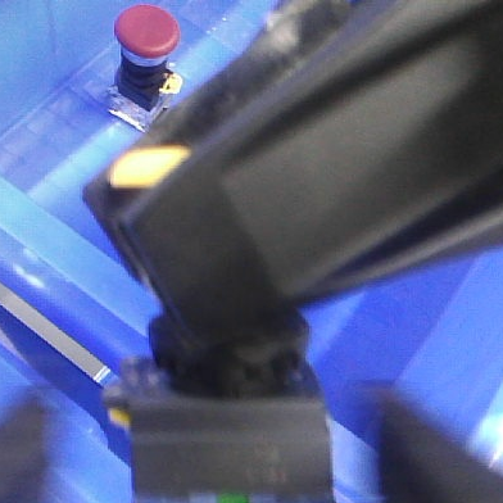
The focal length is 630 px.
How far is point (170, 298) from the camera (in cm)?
10.5
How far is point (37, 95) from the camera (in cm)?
42.5
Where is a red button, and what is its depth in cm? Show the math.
Location: (145, 28)
Edges: (115, 23), (179, 39)
Apparent size = sqrt((179 - 115)**2 + (39 - 23)**2) = 66 px
True size ~ 3.5 cm
Distance = focal length * true size / apparent size = 630 * 3.5 / 66 = 33.4 cm
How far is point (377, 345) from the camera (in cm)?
38.7
